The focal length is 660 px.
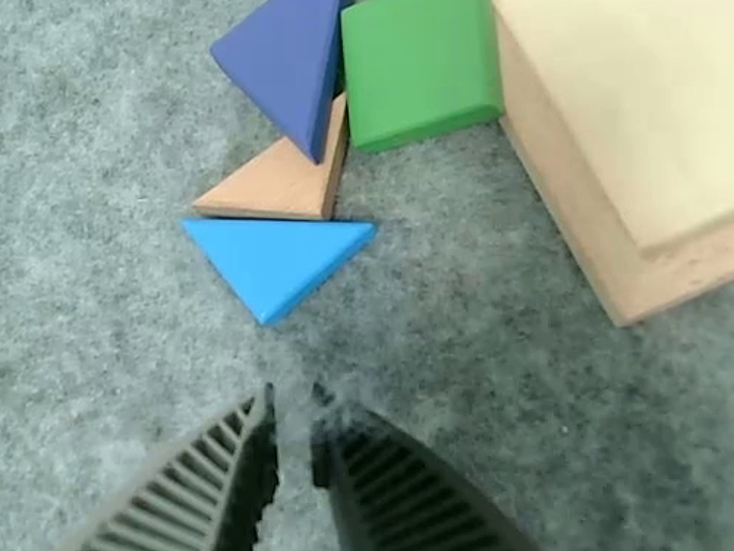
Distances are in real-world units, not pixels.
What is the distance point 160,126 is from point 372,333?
3.37 inches

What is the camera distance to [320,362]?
6.16 inches

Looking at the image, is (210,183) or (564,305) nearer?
(564,305)

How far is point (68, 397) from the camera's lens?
16.8 cm

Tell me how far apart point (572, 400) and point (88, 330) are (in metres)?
0.12

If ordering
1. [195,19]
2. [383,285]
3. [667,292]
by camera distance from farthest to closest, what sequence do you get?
[195,19] > [383,285] > [667,292]

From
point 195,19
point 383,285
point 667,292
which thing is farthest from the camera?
point 195,19

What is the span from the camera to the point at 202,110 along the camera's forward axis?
0.600ft

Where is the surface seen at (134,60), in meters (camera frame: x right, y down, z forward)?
(-0.067, -0.062, 0.192)

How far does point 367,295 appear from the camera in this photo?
0.16 m

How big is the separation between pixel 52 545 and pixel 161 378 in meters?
0.05

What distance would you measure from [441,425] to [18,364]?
11.4 cm

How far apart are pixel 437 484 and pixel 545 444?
50 mm

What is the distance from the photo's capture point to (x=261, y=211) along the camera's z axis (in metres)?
0.16

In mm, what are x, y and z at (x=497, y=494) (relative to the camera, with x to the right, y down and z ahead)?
(28, 47, 142)

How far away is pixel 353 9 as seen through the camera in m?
0.16

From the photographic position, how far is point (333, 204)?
164 mm

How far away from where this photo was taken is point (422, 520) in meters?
0.09

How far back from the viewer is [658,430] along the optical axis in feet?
0.45

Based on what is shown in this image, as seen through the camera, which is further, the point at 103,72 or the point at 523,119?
the point at 103,72

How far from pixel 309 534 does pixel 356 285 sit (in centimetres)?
5.8

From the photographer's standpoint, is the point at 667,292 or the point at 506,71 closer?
the point at 667,292

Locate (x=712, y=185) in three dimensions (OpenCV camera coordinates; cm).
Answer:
(7.5, -1.9, 14.8)
